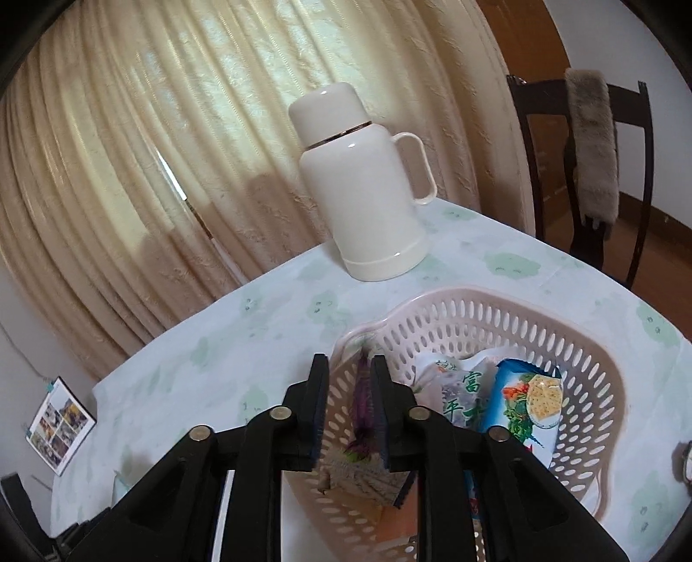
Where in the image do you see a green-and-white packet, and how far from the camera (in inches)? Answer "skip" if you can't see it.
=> (459, 388), 5.8 inches
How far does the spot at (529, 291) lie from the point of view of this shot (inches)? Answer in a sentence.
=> Measured from the camera, the spot at (529, 291) is 8.8 inches away.
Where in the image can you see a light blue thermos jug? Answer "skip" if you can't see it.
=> skip
